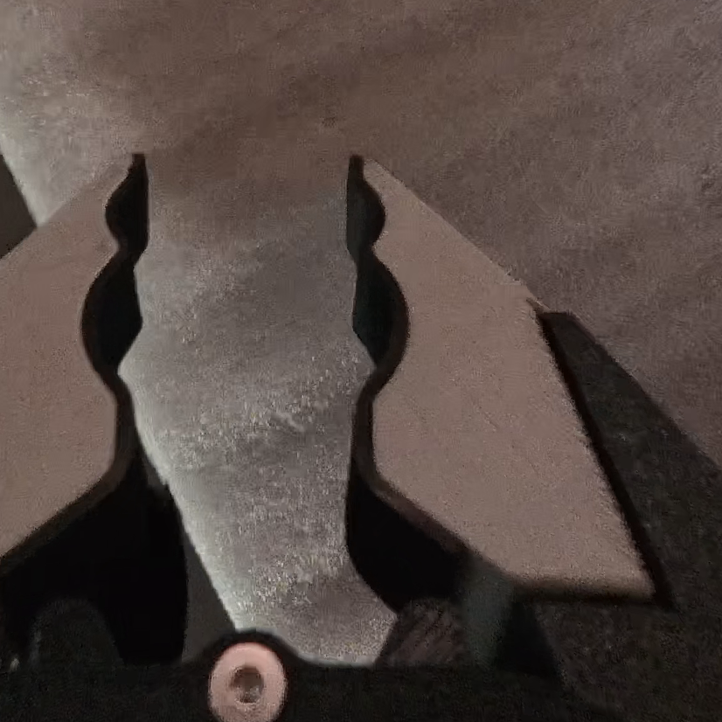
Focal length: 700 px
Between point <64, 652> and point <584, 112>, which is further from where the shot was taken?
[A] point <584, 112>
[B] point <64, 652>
A
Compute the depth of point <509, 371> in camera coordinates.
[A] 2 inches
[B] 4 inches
B
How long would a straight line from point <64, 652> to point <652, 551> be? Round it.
2 inches
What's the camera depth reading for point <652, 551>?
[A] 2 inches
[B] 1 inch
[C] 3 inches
C
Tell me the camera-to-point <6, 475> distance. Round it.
3 inches
